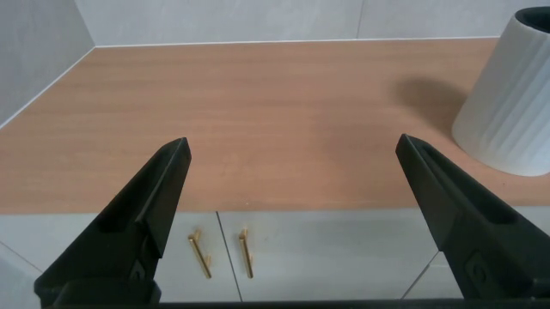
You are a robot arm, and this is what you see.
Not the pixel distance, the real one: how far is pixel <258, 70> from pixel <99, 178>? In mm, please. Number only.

425

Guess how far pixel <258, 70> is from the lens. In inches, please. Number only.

26.7

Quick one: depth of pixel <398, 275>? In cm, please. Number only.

61.2

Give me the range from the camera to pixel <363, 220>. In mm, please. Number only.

428

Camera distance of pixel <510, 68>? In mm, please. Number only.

364

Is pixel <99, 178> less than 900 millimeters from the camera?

Yes.

